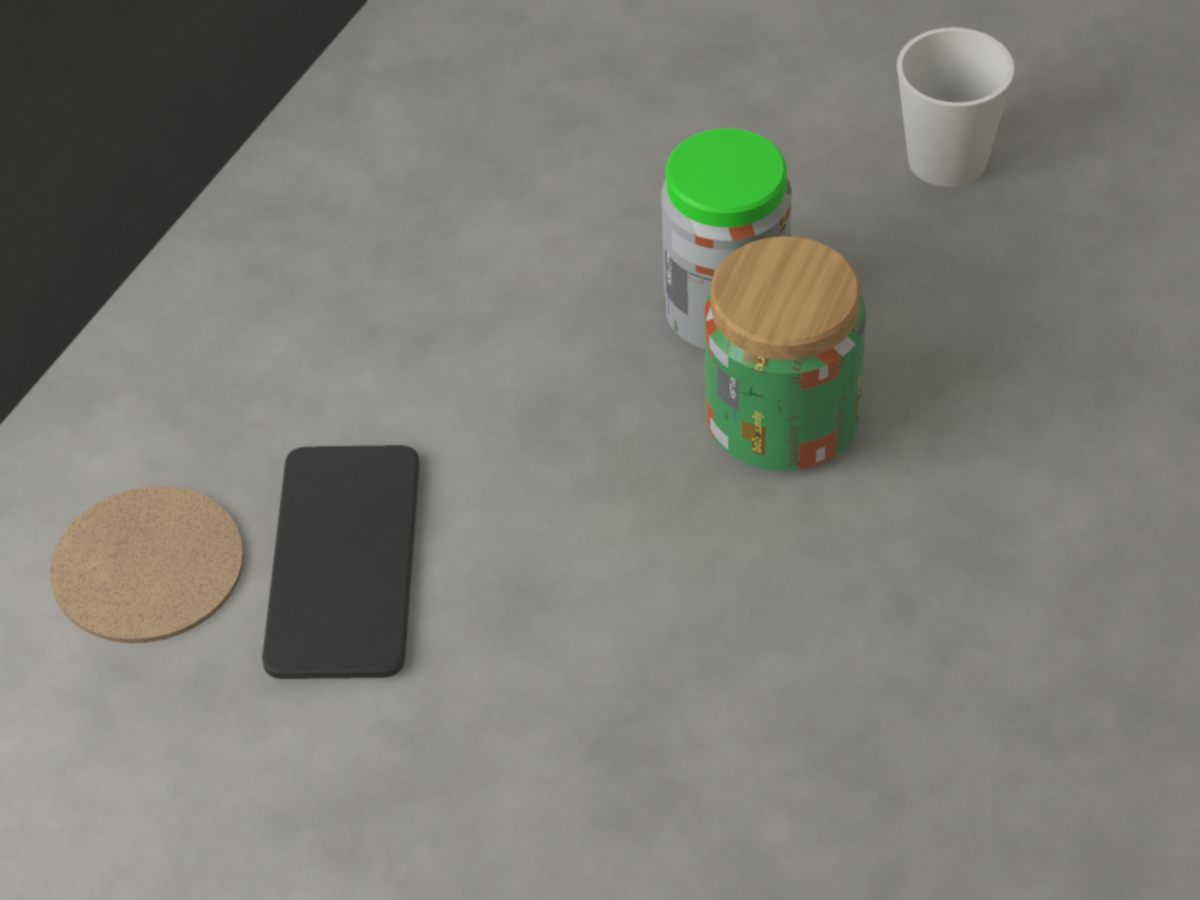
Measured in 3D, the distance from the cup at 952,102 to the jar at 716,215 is 19 centimetres.
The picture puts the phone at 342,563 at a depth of 143 centimetres.
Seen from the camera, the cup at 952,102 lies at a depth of 155 centimetres.
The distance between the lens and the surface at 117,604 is 143 centimetres.
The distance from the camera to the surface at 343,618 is 141 centimetres.
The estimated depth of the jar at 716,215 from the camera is 144 centimetres.
